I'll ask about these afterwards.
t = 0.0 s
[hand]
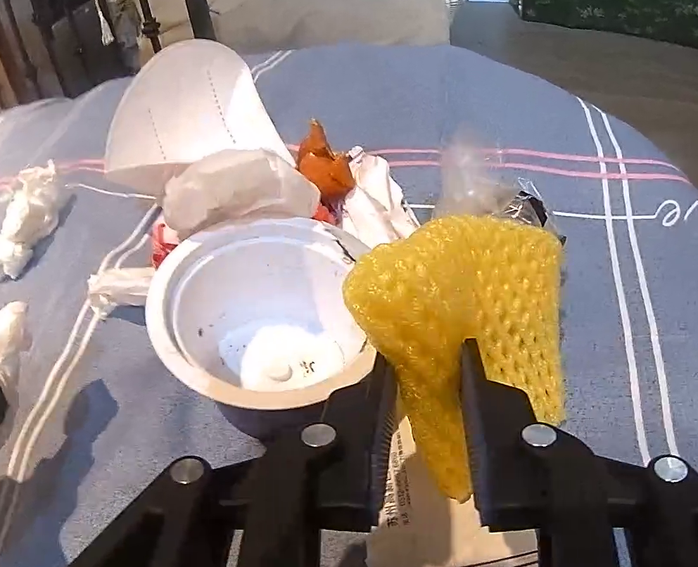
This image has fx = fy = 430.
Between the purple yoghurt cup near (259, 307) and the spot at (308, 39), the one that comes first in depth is the purple yoghurt cup near (259, 307).
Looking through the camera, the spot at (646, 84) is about 1194 millimeters away.
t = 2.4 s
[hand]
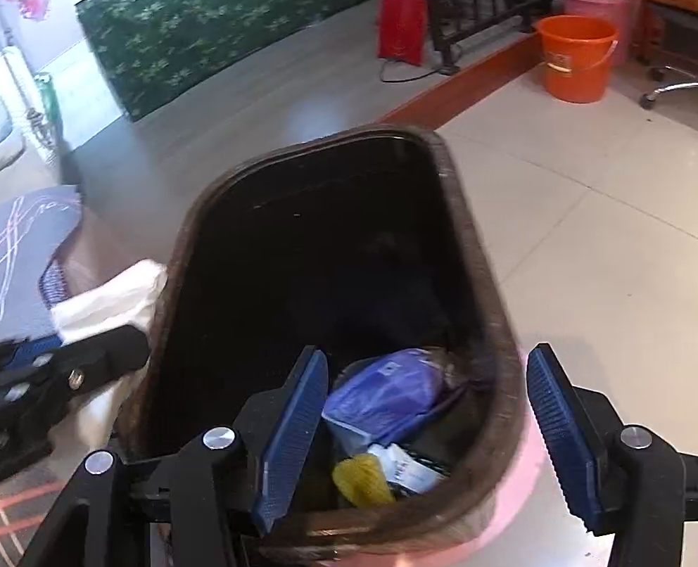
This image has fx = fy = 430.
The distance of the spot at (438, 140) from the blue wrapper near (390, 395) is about 275 millimeters.
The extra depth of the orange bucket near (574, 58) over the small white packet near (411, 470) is 736 millimeters.
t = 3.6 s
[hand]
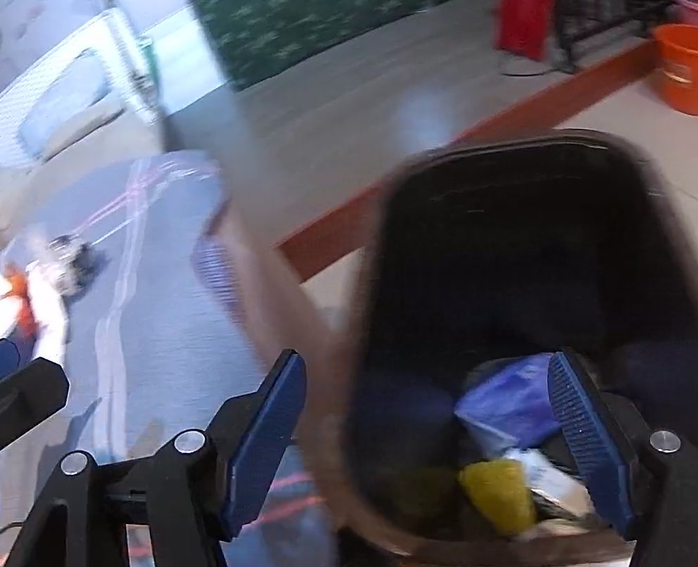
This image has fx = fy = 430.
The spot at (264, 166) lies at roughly 1426 millimeters from the camera.
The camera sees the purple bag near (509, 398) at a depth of 426 millimeters.
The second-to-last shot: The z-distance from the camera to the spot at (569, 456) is 75 millimeters.
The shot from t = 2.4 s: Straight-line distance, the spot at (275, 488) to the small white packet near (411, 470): 344 millimeters.
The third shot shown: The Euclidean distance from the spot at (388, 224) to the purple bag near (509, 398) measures 247 millimeters.
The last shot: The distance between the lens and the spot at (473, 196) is 343 millimeters.
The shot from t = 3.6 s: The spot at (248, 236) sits 353 millimeters from the camera.
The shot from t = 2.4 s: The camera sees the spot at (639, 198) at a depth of 910 millimeters.
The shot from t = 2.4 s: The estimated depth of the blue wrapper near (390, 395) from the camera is 450 millimeters.
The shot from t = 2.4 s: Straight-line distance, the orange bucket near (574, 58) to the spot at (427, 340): 1183 millimeters.
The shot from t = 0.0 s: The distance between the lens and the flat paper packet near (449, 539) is 120 millimeters.
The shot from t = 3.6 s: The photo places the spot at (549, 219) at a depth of 336 millimeters.
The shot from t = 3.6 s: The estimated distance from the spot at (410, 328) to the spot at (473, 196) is 119 millimeters.
